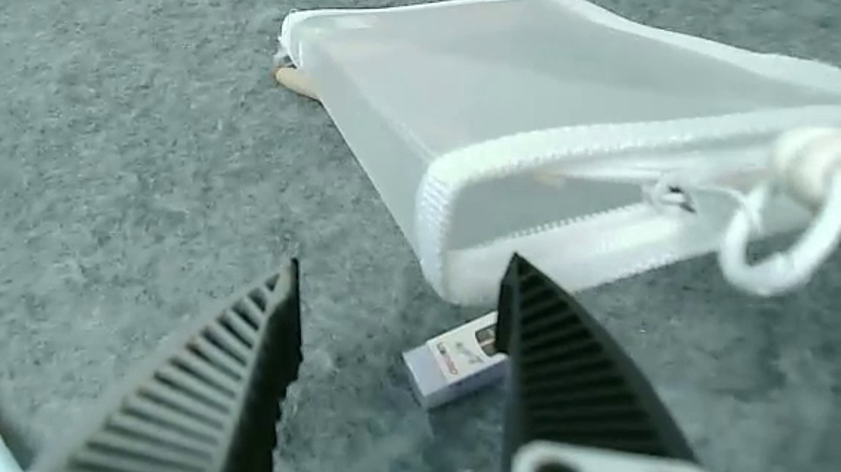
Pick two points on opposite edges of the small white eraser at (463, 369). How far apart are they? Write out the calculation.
Real size ~ 1.9 cm
Opposite edges: (447, 332), (472, 390)
Size in the image = sqrt((472 - 447)**2 + (390 - 332)**2) = 63 px
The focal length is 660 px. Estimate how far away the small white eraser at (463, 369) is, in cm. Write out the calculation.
Distance from the camera = focal length * real size / size in the image = 660 * 1.9 / 63 = 19.9 cm
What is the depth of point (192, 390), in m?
0.094
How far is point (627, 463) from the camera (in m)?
0.072
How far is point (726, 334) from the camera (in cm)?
20.5
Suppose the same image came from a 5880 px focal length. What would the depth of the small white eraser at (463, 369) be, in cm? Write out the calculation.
Distance from the camera = focal length * real size / size in the image = 5880 * 1.9 / 63 = 177.3 cm
